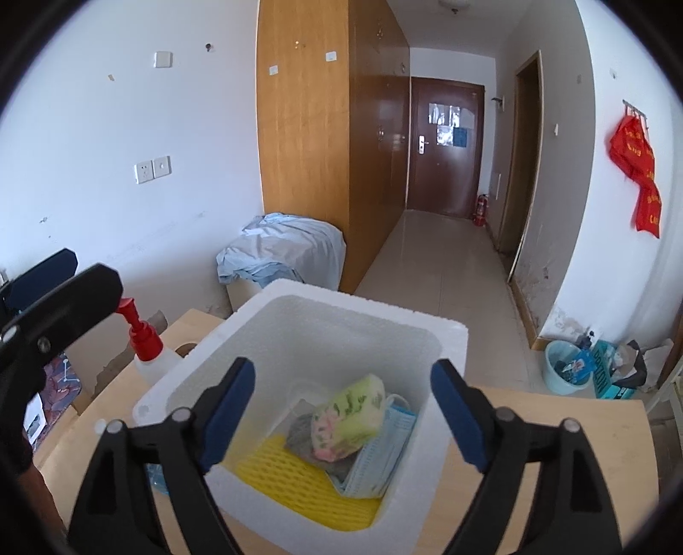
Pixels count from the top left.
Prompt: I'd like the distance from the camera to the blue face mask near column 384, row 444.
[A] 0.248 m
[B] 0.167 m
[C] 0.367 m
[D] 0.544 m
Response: B

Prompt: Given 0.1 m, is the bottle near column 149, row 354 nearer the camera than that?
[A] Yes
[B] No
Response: B

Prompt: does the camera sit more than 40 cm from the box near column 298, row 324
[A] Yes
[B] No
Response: B

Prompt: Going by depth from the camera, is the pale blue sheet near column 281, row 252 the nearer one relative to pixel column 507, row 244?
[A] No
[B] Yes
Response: B

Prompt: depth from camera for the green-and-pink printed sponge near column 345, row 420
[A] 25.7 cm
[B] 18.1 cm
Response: B

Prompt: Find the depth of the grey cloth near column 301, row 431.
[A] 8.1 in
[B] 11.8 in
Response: A

